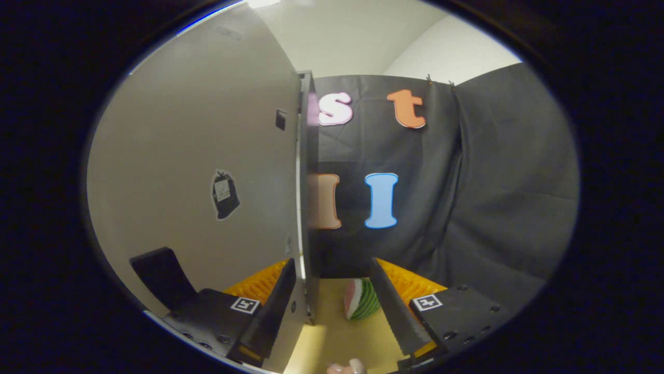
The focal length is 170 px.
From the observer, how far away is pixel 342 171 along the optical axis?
2.687 feet

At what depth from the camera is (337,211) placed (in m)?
0.856

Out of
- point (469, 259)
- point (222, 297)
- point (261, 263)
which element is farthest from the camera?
point (469, 259)

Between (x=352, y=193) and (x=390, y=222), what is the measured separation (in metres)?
0.265

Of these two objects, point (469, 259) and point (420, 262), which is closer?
point (469, 259)

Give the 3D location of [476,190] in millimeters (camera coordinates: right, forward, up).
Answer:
(668, 606, 19)

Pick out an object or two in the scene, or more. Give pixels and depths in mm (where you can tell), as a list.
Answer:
- small black sticker (225, 194)
- toy watermelon slice (362, 307): 497 mm
- black cloth wall (493, 207)
- grey shoe cabinet door (207, 156)

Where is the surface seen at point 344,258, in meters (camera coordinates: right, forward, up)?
(0.046, 0.894, -0.420)

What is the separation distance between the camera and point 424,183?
0.783 metres

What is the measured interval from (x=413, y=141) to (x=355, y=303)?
0.877 metres

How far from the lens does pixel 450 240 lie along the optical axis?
753 mm

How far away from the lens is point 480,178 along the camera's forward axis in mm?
578

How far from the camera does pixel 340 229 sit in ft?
2.853

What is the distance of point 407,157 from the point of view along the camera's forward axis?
2.549ft

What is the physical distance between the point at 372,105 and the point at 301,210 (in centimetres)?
72.0

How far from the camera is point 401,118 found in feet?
2.441

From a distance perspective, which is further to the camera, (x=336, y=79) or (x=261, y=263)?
(x=336, y=79)

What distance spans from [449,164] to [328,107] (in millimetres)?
713
